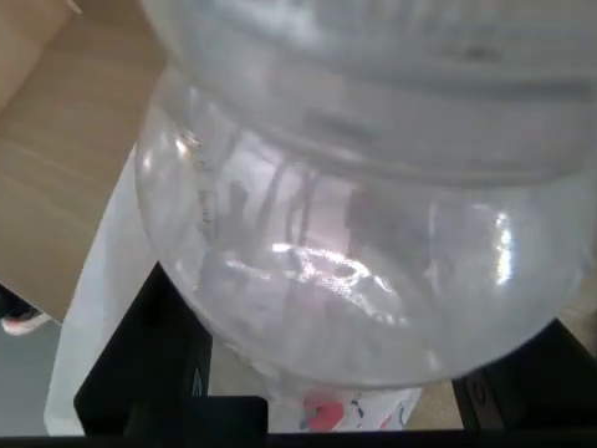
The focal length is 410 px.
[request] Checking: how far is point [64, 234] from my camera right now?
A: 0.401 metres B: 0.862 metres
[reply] A: 0.401 metres
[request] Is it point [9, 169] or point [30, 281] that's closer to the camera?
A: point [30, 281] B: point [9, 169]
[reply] A: point [30, 281]
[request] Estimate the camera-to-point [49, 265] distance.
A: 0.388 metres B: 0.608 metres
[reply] A: 0.388 metres
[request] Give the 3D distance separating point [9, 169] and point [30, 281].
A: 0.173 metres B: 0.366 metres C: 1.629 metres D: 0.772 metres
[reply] A: 0.173 metres
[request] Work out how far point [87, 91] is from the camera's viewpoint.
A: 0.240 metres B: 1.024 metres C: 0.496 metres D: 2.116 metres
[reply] C: 0.496 metres
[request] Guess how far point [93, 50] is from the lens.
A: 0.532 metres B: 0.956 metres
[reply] A: 0.532 metres
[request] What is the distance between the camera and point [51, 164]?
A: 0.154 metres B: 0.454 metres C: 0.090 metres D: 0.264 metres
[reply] B: 0.454 metres
